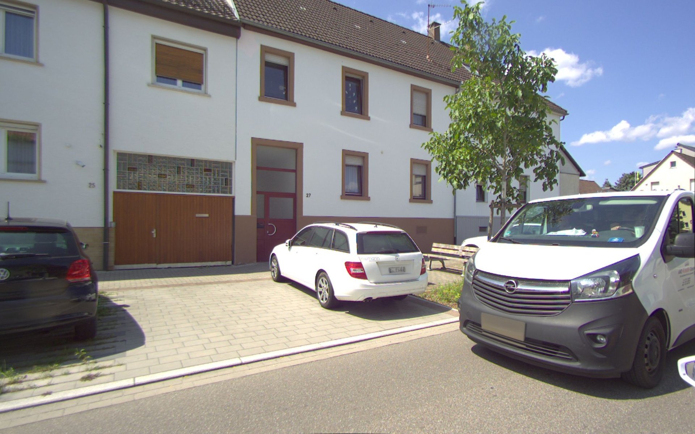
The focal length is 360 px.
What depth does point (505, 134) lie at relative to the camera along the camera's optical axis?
26.2ft

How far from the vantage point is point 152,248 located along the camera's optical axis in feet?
34.0

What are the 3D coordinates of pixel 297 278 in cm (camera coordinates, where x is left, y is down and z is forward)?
(107, 114, 722)

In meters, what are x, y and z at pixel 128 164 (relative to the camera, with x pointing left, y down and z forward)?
(6.20, -1.49, 9.97)

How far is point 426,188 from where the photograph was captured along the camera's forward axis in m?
15.8

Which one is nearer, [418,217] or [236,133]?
[236,133]

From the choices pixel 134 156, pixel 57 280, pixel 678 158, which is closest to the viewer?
pixel 57 280

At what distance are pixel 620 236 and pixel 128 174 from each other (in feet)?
36.4

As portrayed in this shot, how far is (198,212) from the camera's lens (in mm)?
10945

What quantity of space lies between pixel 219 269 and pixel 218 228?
1.85 meters

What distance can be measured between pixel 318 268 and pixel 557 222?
13.4 feet

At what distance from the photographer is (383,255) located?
5773mm

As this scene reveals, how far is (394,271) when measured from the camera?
231 inches

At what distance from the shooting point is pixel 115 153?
9.90 metres

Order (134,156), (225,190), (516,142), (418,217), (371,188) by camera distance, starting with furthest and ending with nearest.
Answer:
(418,217), (371,188), (225,190), (134,156), (516,142)

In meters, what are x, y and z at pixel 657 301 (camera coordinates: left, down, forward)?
(-2.98, 0.76, 3.46)

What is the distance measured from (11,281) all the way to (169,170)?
7364mm

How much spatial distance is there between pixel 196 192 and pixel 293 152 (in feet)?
11.5

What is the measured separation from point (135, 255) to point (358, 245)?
7.64 metres

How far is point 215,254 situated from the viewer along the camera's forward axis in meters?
11.3

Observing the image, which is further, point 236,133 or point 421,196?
point 421,196

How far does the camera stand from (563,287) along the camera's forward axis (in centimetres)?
389

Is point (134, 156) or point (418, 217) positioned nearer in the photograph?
point (134, 156)
